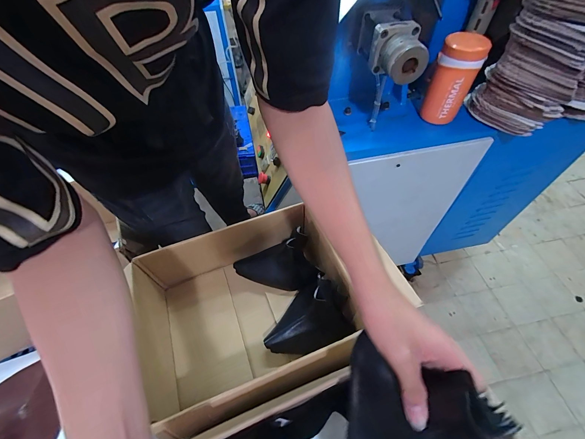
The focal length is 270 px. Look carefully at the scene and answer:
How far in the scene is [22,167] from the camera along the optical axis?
9.19 inches

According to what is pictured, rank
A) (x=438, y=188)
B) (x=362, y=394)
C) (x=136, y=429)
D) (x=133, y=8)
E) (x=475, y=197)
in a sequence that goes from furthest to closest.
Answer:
(x=475, y=197) > (x=438, y=188) > (x=362, y=394) > (x=136, y=429) > (x=133, y=8)

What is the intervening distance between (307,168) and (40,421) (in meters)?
0.704

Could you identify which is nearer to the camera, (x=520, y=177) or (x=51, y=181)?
(x=51, y=181)

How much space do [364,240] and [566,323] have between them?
174.5cm

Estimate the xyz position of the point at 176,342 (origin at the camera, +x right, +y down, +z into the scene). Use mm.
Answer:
(-266, 284, 616)

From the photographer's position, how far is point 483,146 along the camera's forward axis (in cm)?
84.3

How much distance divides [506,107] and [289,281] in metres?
0.776

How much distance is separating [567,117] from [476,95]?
282 mm

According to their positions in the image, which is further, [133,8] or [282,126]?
[282,126]

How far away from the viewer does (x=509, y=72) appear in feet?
2.349

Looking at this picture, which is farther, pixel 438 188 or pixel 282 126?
pixel 438 188

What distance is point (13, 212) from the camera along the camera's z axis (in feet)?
0.746

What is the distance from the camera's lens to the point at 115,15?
0.202 meters

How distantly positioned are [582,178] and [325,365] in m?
2.712

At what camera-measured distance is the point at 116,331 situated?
28.0 cm

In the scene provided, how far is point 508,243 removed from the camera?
1.671m

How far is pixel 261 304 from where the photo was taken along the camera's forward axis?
665 millimetres

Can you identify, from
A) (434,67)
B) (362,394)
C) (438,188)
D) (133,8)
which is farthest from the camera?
(438,188)

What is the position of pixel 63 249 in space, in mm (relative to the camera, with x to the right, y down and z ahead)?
(-237, 32, 280)

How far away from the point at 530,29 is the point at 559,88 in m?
0.166

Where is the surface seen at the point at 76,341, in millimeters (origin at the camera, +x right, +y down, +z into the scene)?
(-210, 119, 262)

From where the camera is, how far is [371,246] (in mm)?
313
